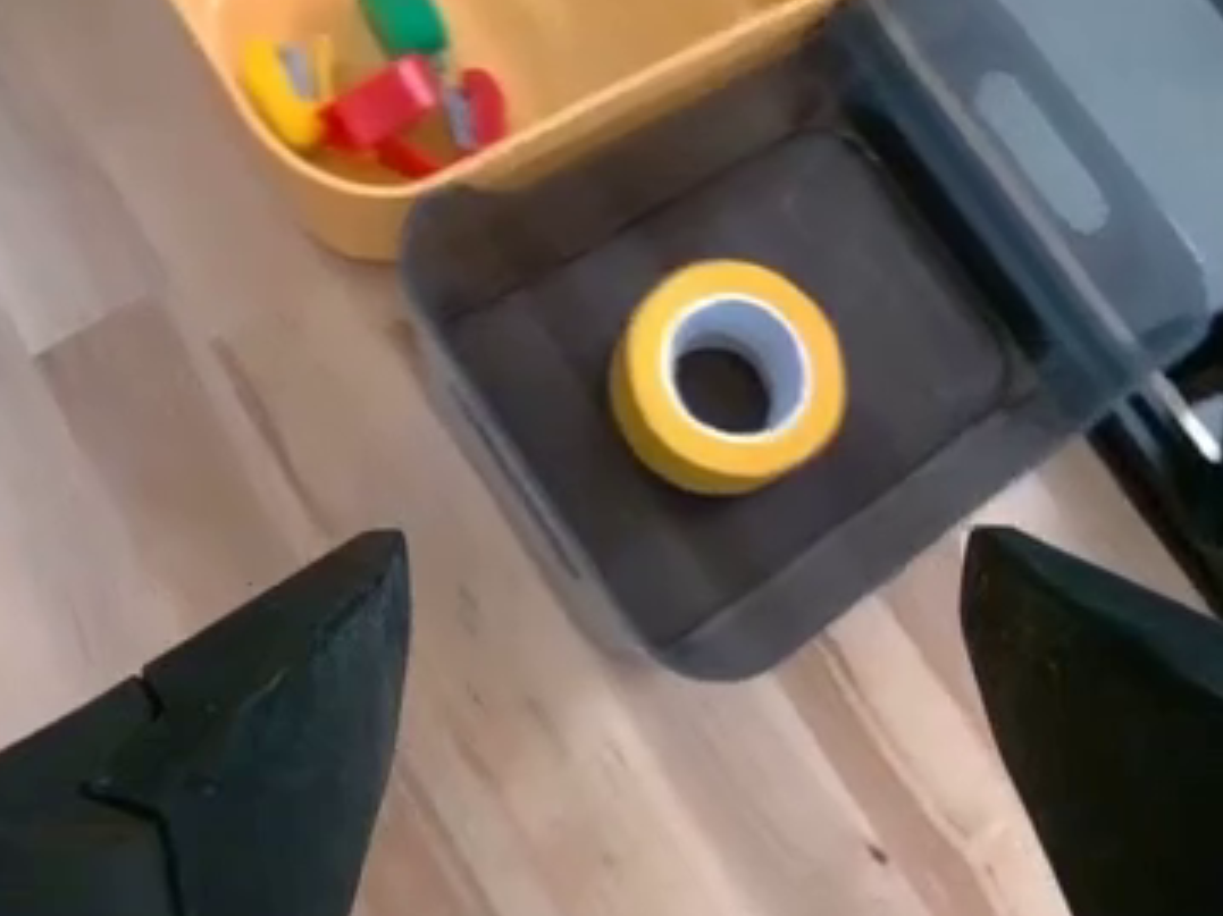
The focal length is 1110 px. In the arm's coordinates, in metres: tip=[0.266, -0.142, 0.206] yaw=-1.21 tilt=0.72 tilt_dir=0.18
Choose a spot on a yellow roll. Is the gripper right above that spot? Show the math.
Yellow roll: pixel (730, 379)
Where the gripper would land: (511, 702)
Offset right in the image ≈ 0.060 m
Offset up in the image ≈ 0.092 m
Image right, in the arm's axes = (cos(yaw), sin(yaw)) = (cos(-1.21), sin(-1.21)) = (0.353, -0.936)
Image up, in the arm's axes = (-sin(yaw), cos(yaw)) = (0.936, 0.353)
Move = offset right × image right + offset up × image up = 0.060 × (0.353, -0.936) + 0.092 × (0.936, 0.353) = (0.107, -0.024) m
Goal = tip + move = (0.266, -0.142) + (0.107, -0.024) = (0.373, -0.166) m
Length of the move = √(0.107² + (-0.024)²) = 0.110 m
Lined up (within 0.02 m)? 0.110 ≥ 0.02, so no
